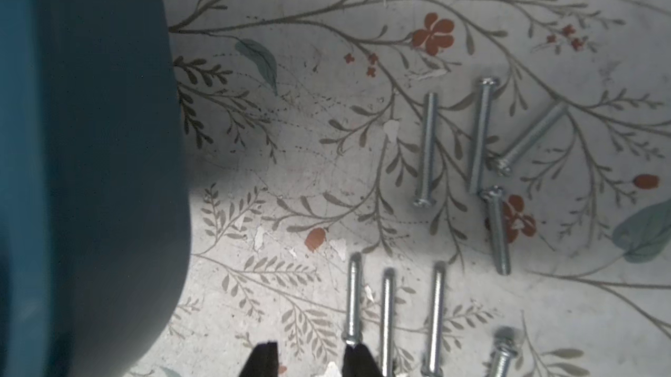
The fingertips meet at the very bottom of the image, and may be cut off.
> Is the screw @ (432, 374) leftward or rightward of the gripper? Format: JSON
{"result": "right"}
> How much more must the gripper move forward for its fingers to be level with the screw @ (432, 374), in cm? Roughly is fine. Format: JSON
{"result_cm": 3}
